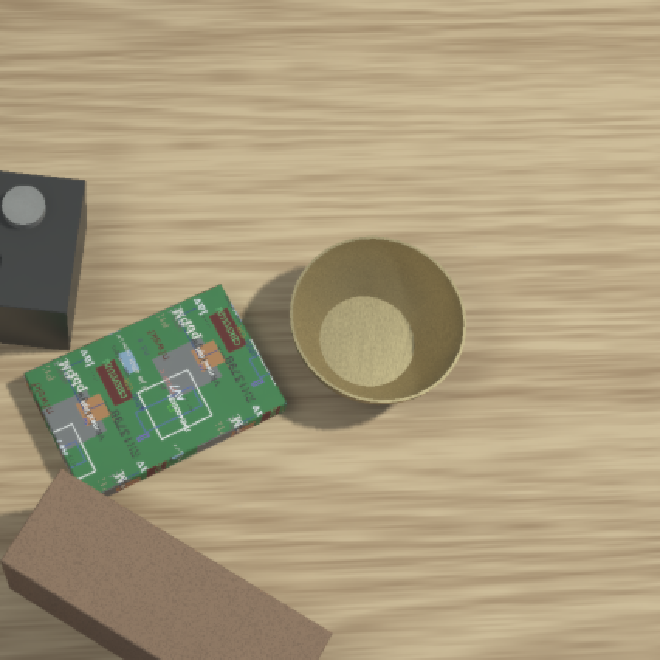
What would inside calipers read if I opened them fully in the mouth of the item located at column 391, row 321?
108 millimetres

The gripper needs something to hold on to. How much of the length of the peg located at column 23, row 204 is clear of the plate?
7 millimetres

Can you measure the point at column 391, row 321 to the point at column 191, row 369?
140 millimetres

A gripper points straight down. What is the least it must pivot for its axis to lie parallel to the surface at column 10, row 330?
0°

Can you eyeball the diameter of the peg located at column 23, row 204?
27 millimetres

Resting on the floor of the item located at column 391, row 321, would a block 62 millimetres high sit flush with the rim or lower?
Nope

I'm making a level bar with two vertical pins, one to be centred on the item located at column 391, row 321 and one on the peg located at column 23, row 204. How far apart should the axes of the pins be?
230 millimetres

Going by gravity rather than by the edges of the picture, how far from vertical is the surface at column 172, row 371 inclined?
90°

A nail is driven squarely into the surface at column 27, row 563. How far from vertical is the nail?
1°

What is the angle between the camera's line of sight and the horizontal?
68°

